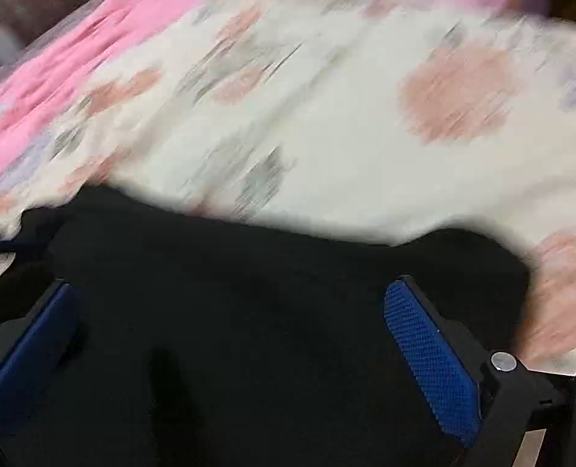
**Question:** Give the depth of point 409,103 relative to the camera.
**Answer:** 23.5 cm.

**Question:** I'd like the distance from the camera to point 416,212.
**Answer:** 19.0 cm.

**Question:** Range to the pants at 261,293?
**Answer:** 17.1 cm.

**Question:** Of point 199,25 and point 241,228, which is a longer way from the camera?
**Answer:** Point 199,25.

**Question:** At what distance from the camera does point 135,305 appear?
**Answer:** 18.0 cm.

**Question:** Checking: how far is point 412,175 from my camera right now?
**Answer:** 20.4 cm.

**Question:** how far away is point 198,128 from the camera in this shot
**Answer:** 31.6 cm.

